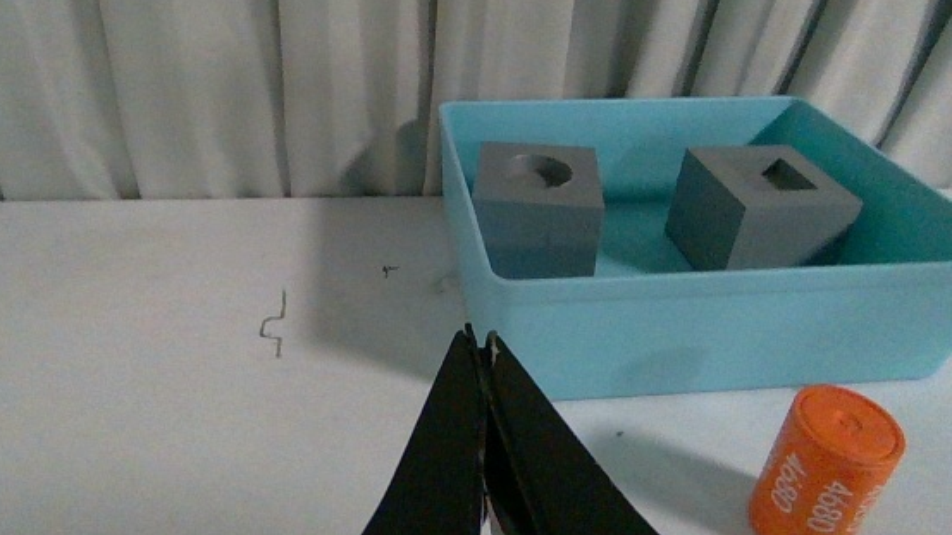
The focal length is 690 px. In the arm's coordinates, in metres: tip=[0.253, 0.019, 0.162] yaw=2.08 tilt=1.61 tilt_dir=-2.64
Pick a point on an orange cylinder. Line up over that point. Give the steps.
Orange cylinder: at (839, 448)
Spot straight below the gripper: below the image
Offset right in the image ≈ 0.193 m
Offset up in the image ≈ 0.135 m
Image right, in the arm's axes = (cos(yaw), sin(yaw)) = (cos(2.08), sin(2.08)) = (-0.487, 0.873)
Image up, in the arm's axes = (-sin(yaw), cos(yaw)) = (-0.873, -0.487)
Move = offset right × image right + offset up × image up = 0.193 × (-0.487, 0.873) + 0.135 × (-0.873, -0.487) = (-0.212, 0.103) m
Target = tip + move = (0.253, 0.019) + (-0.212, 0.103) = (0.041, 0.122) m
Distance to move = √((-0.212)² + 0.103²) = 0.236 m
Lined up to begin with (within 0.02 m)? 0.236 ≥ 0.02, so no
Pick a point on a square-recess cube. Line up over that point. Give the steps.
Square-recess cube: at (754, 207)
Spot straight below the gripper: below the image
Offset right in the image ≈ 0.240 m
Offset up in the image ≈ 0.327 m
Image right, in the arm's axes = (cos(yaw), sin(yaw)) = (cos(2.08), sin(2.08)) = (-0.487, 0.873)
Image up, in the arm's axes = (-sin(yaw), cos(yaw)) = (-0.873, -0.487)
Move = offset right × image right + offset up × image up = 0.240 × (-0.487, 0.873) + 0.327 × (-0.873, -0.487) = (-0.402, 0.050) m
Target = tip + move = (0.253, 0.019) + (-0.402, 0.050) = (-0.149, 0.069) m
Distance to move = √((-0.402)² + 0.050²) = 0.405 m
Lined up to begin with (within 0.02 m)? 0.405 ≥ 0.02, so no
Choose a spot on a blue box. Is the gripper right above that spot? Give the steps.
Blue box: at (648, 327)
Spot straight below the gripper: below the image
Offset right in the image ≈ 0.140 m
Offset up in the image ≈ 0.230 m
Image right, in the arm's axes = (cos(yaw), sin(yaw)) = (cos(2.08), sin(2.08)) = (-0.487, 0.873)
Image up, in the arm's axes = (-sin(yaw), cos(yaw)) = (-0.873, -0.487)
Move = offset right × image right + offset up × image up = 0.140 × (-0.487, 0.873) + 0.230 × (-0.873, -0.487) = (-0.269, 0.010) m
Target = tip + move = (0.253, 0.019) + (-0.269, 0.010) = (-0.016, 0.029) m
Distance to move = √((-0.269)² + 0.010²) = 0.269 m
Lined up (within 0.02 m)? 0.269 ≥ 0.02, so no
